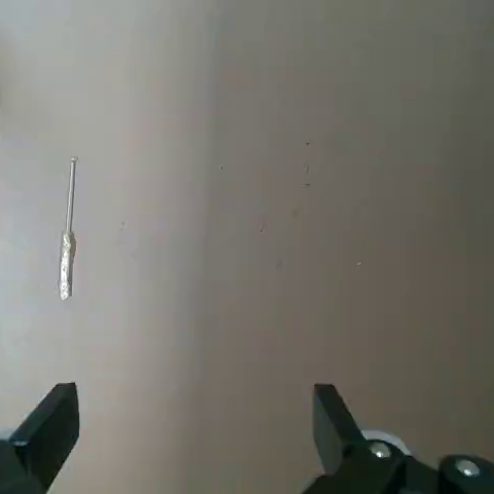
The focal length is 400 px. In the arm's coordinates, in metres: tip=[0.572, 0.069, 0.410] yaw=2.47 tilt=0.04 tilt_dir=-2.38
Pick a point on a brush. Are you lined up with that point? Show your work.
Brush: at (68, 241)
Spot straight below the gripper: (214, 264)
Error right in the picture ≈ -0.202 m
Error up in the picture ≈ 0.034 m
Picture right, in the arm's axes = (cos(yaw), sin(yaw)) = (cos(2.47), sin(2.47)) = (-0.783, 0.622)
Picture up, in the arm's axes = (-sin(yaw), cos(yaw)) = (-0.622, -0.783)
Move = error right × picture right + error up × picture up = -0.202 × (-0.783, 0.622) + 0.034 × (-0.622, -0.783) = (0.137, -0.152) m
New position = tip + move = (0.572, 0.069) + (0.137, -0.152) = (0.709, -0.083) m
Distance to move = √(0.137² + (-0.152)²) = 0.205 m
Lined up (within 0.02 m)? 0.205 ≥ 0.02, so no
